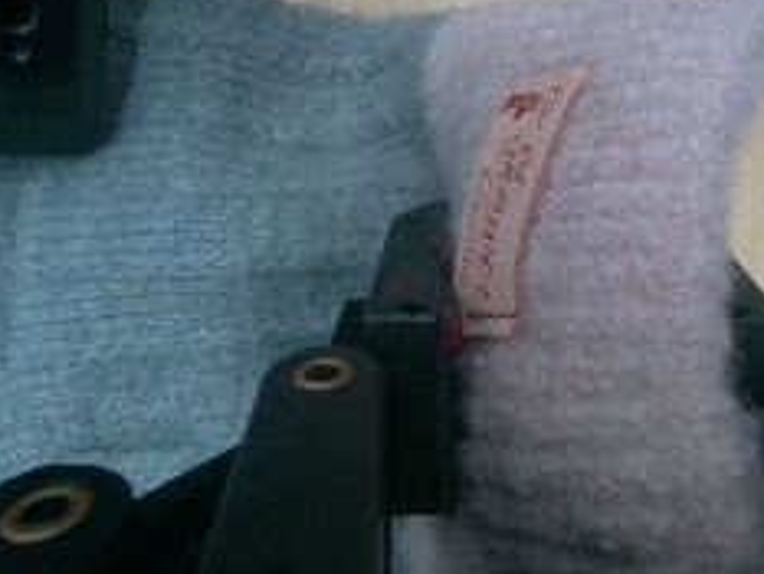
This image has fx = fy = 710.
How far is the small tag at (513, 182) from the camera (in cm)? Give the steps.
True size ≈ 3.4 cm
Opposite edges: (471, 337), (543, 74)
Size in the image = √((543 - 471)² + (337 - 74)²) = 273 px
Depth = focal length × true size / size in the image = 710 × 3.4 / 273 = 8.8 cm
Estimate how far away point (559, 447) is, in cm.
7.2
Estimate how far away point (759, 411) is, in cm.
7.4
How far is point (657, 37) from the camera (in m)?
0.086
